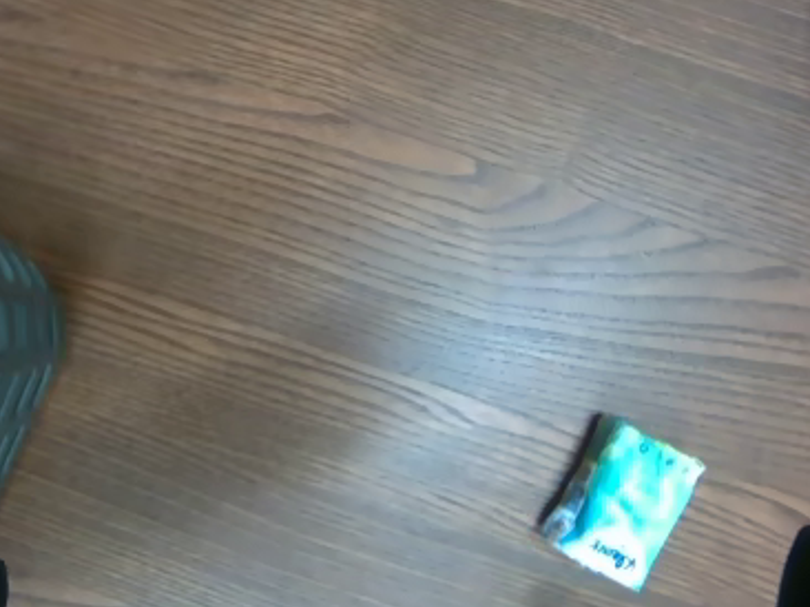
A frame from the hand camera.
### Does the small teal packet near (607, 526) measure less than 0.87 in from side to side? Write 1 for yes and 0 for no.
0

